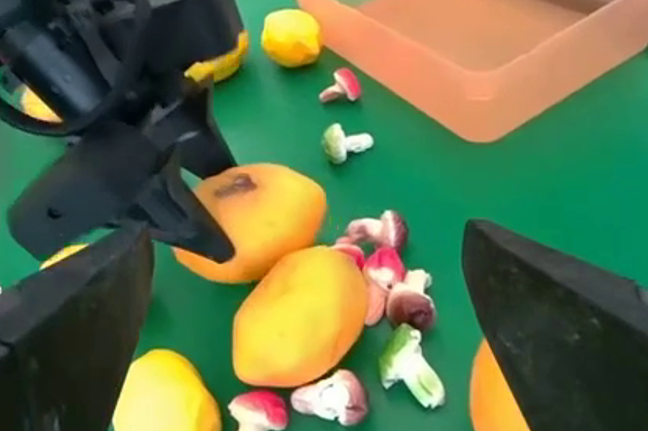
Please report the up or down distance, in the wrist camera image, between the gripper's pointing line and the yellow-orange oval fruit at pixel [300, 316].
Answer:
Down by 9.6 centimetres
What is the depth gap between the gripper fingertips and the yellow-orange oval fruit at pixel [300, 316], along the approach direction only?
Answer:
10.1 centimetres
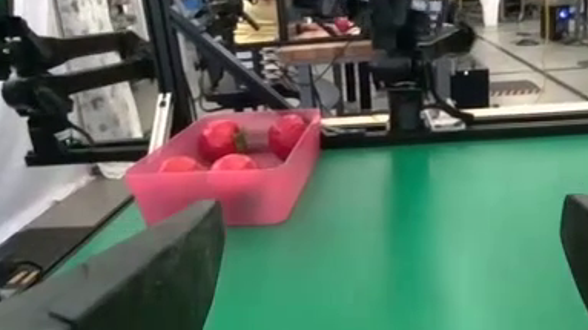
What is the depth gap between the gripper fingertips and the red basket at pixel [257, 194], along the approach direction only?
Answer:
39.0 centimetres
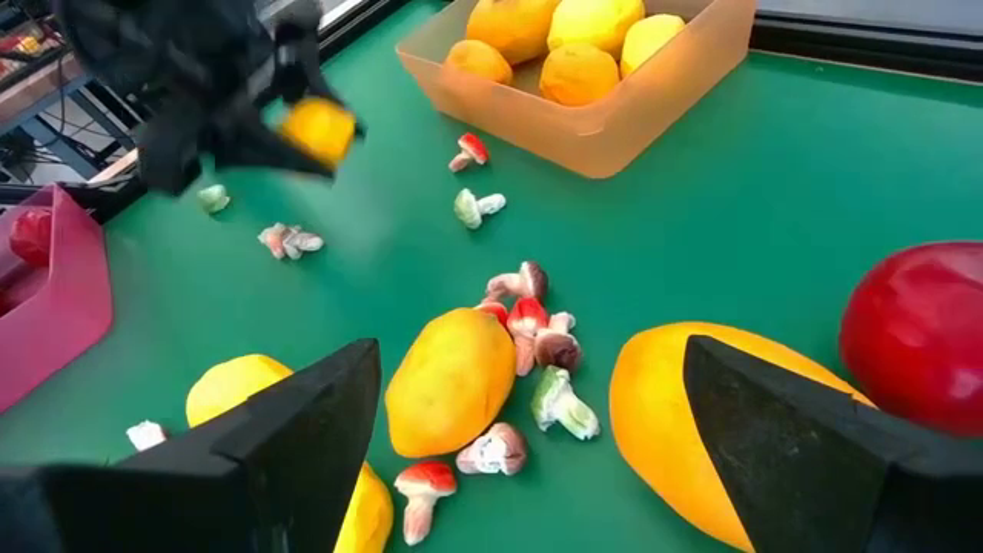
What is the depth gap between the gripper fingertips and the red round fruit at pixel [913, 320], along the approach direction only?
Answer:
6.7 centimetres
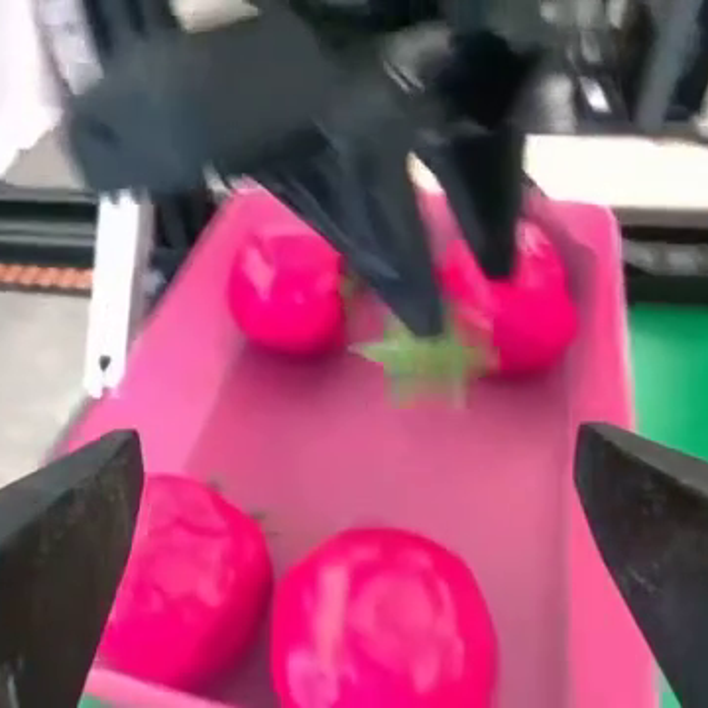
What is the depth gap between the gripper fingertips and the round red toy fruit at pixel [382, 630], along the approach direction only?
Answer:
4.4 centimetres
